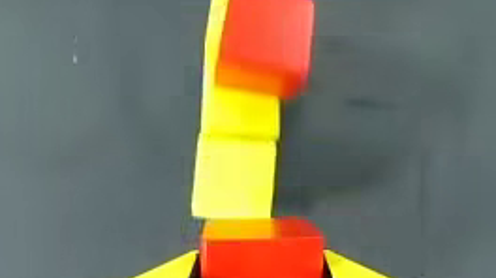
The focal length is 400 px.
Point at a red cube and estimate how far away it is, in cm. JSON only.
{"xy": [265, 49], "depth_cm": 12.9}
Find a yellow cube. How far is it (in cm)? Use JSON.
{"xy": [235, 168], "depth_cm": 14.9}
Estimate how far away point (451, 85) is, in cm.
27.3
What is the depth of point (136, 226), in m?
0.22
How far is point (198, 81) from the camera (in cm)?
24.4
